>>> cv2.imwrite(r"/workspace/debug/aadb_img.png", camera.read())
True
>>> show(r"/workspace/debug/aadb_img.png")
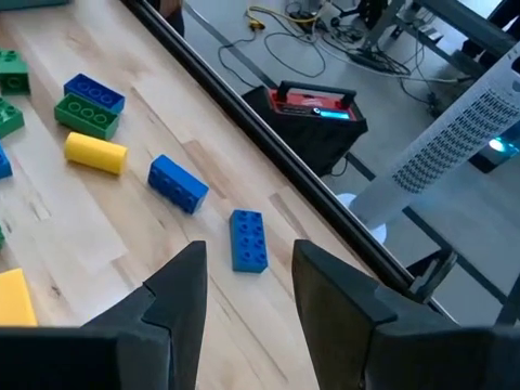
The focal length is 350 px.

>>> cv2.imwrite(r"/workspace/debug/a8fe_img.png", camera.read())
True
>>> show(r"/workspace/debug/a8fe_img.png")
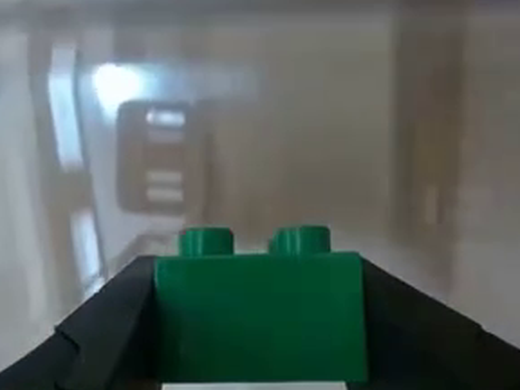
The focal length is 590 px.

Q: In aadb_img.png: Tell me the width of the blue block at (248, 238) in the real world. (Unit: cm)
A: 3 centimetres
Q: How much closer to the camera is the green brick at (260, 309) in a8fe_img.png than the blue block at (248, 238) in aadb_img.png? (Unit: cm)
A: 28 centimetres
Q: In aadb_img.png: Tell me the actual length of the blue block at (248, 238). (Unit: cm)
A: 7 centimetres
